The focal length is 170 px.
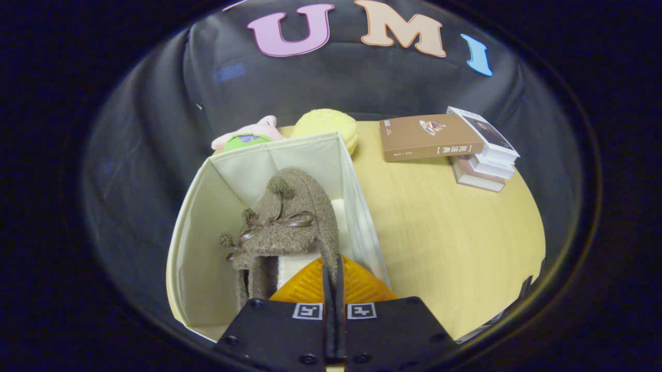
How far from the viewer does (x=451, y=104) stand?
51.1 cm

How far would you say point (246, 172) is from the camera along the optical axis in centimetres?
23.5

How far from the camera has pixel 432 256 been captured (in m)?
0.259

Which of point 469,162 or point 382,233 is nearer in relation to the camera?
point 382,233

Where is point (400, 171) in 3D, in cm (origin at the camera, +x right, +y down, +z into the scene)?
(15.6, -5.8, 38.1)

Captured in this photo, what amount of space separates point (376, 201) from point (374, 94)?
506 millimetres

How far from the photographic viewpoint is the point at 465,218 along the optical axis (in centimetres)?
29.4

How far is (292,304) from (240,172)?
230 millimetres

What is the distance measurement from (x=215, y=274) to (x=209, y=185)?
5.63 inches

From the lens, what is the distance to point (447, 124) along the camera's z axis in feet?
1.188

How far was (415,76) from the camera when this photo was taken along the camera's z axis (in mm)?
445

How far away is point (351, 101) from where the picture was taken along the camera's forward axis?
574 millimetres

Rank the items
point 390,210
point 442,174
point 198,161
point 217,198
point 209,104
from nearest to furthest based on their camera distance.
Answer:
point 217,198 → point 390,210 → point 442,174 → point 209,104 → point 198,161

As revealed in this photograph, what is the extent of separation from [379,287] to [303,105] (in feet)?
2.295

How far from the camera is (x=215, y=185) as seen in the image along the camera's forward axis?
21.1 cm

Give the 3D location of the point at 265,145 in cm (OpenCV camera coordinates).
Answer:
(-9.4, -7.2, 20.8)

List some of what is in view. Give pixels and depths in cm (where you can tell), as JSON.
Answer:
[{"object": "yellow round cushion", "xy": [328, 123], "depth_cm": 34.5}, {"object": "brown fuzzy shoe", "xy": [297, 206]}, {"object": "pale white strip", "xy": [341, 217]}, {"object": "cream fabric storage box", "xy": [199, 217], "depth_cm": 16.3}, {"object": "brown book", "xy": [426, 137], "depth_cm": 35.7}, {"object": "table", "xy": [445, 233], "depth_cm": 28.3}]

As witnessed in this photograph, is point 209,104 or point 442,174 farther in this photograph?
point 209,104
